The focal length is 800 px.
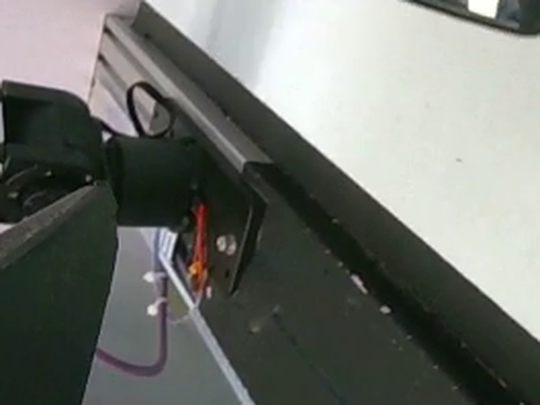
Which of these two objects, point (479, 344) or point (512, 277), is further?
point (479, 344)

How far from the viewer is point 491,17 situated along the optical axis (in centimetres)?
27.3

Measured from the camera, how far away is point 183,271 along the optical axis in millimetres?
607

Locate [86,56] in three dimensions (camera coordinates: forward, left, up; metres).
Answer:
(0.834, 0.186, 0.152)

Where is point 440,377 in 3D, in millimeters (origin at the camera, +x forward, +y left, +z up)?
(354, -75, -76)

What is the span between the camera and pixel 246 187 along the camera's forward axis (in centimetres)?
51.7

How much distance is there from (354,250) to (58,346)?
0.311 meters

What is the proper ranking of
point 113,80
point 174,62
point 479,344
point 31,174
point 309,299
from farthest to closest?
point 113,80
point 174,62
point 31,174
point 309,299
point 479,344

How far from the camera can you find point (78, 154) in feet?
1.685

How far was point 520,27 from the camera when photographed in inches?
10.55

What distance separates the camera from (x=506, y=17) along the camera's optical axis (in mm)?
270

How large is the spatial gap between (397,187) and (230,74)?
22.7 centimetres

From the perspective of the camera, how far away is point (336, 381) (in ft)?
1.396

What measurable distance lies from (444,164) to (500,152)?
36 millimetres

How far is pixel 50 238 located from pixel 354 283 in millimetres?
305

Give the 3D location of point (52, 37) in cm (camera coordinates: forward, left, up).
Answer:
(81.1, 21.6, 16.6)

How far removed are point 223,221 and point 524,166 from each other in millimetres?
262

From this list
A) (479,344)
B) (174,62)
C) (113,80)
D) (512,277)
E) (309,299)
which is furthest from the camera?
(113,80)

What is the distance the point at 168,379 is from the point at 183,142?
0.600 feet

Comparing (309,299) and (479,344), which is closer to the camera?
(479,344)

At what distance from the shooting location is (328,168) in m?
0.456

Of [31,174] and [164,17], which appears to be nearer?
[31,174]

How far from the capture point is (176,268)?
62.3 centimetres
